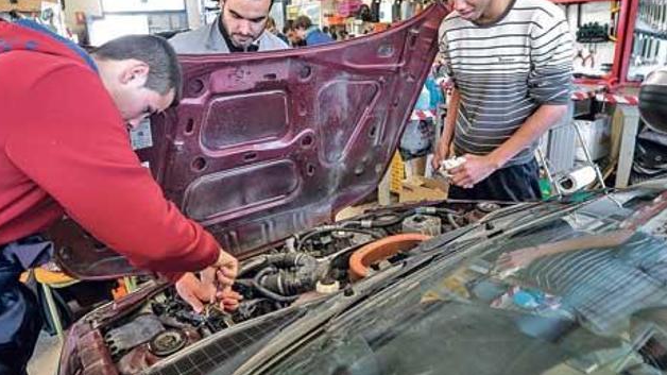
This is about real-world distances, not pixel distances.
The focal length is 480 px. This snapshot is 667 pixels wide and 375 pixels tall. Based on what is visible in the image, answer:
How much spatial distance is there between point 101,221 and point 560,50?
1725 millimetres

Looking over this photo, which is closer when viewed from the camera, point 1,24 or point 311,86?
point 1,24

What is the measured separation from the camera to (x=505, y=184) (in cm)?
217

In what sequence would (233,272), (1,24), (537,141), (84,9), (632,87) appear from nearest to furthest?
1. (1,24)
2. (233,272)
3. (537,141)
4. (632,87)
5. (84,9)

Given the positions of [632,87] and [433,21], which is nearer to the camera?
[433,21]

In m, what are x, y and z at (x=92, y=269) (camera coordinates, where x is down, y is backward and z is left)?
(0.27, -1.57, 0.80)

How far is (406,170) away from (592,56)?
1.85 metres

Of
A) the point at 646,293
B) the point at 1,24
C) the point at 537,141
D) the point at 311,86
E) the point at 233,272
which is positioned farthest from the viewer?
the point at 537,141

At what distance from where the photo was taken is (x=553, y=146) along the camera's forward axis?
353 cm

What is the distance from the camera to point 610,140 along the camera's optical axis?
157 inches

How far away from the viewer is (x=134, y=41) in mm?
1057

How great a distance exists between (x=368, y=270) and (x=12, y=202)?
2.95ft

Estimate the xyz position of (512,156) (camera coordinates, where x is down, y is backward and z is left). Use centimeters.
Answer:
(-12, -194, -71)

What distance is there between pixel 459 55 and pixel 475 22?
15 centimetres

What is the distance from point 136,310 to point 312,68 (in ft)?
3.20

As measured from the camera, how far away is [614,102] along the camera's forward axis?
148 inches

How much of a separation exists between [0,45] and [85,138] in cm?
28

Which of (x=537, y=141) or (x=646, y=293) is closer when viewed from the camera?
(x=646, y=293)

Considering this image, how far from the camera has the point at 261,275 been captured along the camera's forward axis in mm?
1505

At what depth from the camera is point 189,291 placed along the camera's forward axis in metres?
1.25

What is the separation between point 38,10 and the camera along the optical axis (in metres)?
3.02

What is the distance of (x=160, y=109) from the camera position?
3.74 ft

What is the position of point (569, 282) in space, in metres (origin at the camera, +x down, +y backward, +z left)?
(0.16, -0.86, -0.41)
